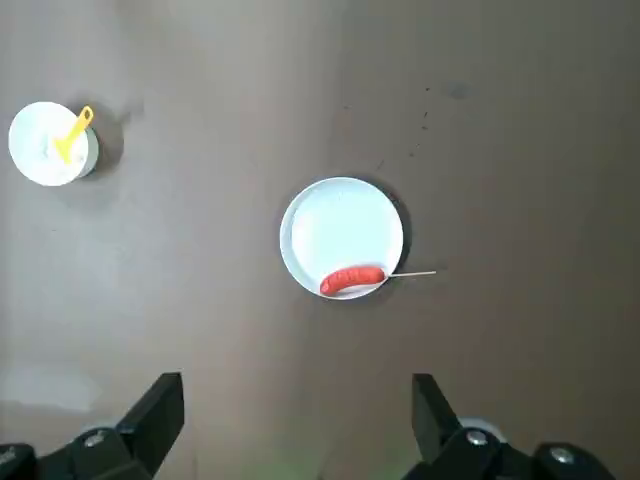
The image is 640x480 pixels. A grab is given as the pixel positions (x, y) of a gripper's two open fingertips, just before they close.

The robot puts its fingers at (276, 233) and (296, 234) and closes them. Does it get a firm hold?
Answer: Yes

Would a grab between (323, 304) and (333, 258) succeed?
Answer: Yes

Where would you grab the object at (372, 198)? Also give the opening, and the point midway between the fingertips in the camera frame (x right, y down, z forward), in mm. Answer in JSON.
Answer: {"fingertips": [[339, 261], [339, 302]], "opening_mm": 64, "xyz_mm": [28, 62, 599]}

